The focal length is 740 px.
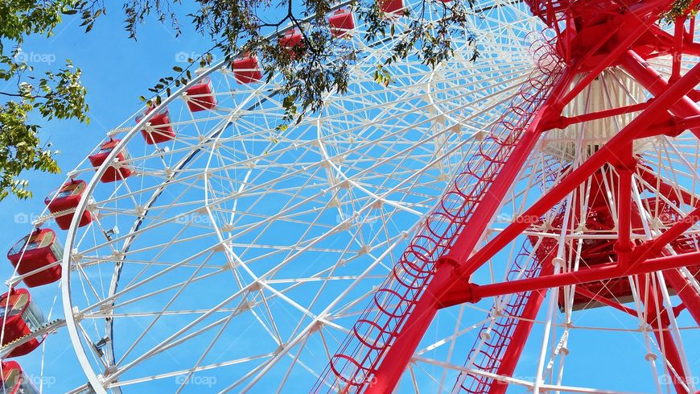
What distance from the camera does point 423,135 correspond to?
19.9 meters

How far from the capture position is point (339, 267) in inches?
691

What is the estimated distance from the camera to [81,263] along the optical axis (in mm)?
17770

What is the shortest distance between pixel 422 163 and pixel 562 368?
7.61 meters

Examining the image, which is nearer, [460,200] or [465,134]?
[460,200]

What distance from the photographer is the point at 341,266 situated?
58.0 ft

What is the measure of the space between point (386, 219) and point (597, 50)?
5.96m

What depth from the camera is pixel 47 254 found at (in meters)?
19.7

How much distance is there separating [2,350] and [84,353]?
5.27 meters

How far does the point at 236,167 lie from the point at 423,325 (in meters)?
10.4

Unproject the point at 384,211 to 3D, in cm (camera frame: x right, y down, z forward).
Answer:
(82, 35, 1770)

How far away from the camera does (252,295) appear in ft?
52.8

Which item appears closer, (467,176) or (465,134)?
(467,176)

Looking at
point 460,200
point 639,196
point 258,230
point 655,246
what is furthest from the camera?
point 258,230

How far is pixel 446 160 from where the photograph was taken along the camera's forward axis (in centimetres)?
1909

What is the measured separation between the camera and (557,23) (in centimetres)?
1440

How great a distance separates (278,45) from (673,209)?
521 inches

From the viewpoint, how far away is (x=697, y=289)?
15.2m

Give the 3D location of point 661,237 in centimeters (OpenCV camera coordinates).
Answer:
(446, 58, 1063)

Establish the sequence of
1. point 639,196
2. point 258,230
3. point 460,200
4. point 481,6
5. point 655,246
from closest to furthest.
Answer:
point 655,246
point 460,200
point 639,196
point 258,230
point 481,6

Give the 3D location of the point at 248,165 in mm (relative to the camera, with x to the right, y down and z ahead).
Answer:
(-2680, -826, 19421)

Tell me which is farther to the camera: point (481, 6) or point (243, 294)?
point (481, 6)

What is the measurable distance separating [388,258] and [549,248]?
546cm
